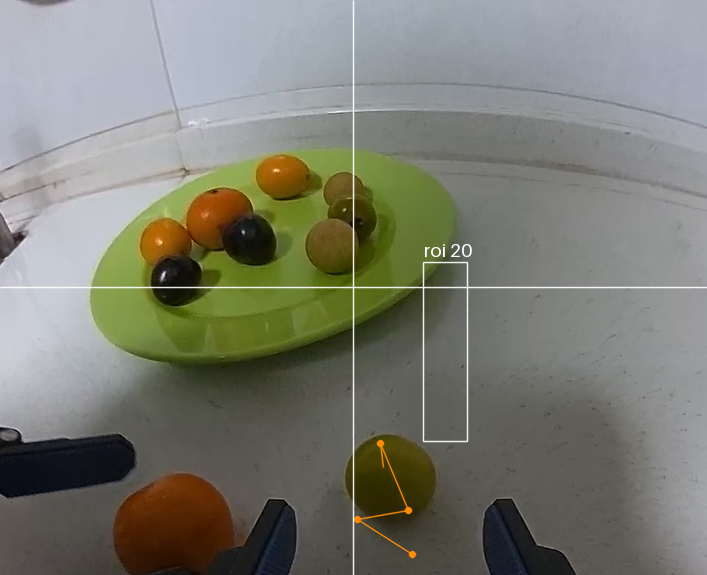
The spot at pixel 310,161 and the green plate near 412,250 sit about 5.8 inches from each other.
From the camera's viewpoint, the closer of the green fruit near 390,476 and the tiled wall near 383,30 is the green fruit.
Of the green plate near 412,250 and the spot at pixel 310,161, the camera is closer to the green plate near 412,250.
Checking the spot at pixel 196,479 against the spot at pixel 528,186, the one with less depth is the spot at pixel 196,479.
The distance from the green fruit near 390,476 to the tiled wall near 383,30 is 12.8 inches.
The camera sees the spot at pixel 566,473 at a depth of 5.6 inches.
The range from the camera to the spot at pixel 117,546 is 4.4 inches.
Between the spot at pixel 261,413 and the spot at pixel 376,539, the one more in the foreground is the spot at pixel 376,539.
